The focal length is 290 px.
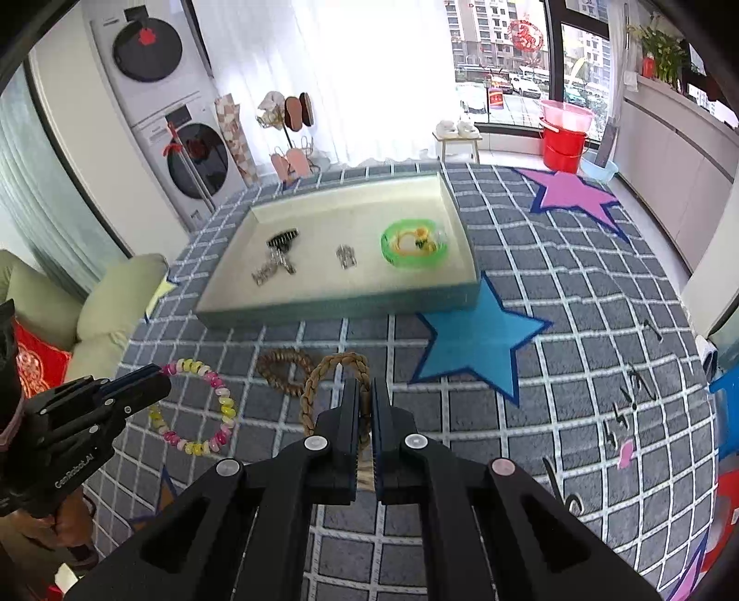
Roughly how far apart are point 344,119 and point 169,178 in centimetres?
114.4

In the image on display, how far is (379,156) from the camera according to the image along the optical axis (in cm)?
174.1

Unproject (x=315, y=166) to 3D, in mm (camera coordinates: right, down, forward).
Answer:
(-326, -1041, 1779)

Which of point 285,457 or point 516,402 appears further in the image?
point 516,402

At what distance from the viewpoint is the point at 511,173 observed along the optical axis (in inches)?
14.76

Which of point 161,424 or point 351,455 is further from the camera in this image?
point 161,424

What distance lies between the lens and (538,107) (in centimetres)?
126.5

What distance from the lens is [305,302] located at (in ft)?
0.809

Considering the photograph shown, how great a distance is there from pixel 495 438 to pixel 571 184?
1.397 feet

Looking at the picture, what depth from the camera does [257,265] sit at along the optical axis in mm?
342

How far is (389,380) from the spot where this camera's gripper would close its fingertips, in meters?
0.095

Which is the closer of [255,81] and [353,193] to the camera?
[353,193]

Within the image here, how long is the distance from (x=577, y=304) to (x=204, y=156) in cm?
186.0

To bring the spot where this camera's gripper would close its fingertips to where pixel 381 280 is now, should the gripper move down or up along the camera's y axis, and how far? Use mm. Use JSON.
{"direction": "up", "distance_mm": 72}

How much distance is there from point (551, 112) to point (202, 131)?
209.8cm

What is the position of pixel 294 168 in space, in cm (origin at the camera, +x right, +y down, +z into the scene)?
(-44.5, -98.0, 167.4)

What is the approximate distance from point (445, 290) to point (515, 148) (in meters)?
1.996

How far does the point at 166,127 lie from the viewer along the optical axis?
98.9cm

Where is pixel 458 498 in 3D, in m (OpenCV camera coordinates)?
(0.021, 0.040, 0.050)

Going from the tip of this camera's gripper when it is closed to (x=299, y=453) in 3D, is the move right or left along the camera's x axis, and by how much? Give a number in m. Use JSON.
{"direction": "left", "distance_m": 0.018}

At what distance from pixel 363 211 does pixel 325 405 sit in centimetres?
26.0

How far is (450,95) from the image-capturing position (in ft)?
4.220

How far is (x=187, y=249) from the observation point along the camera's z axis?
0.430 meters

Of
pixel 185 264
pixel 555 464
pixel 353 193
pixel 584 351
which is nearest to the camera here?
pixel 555 464

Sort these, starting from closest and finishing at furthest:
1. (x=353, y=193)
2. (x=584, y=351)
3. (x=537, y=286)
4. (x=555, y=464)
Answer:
(x=555, y=464)
(x=584, y=351)
(x=537, y=286)
(x=353, y=193)

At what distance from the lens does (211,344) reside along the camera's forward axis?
284 mm

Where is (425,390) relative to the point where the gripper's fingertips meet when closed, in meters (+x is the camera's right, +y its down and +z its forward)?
(0.047, 0.021, 0.080)
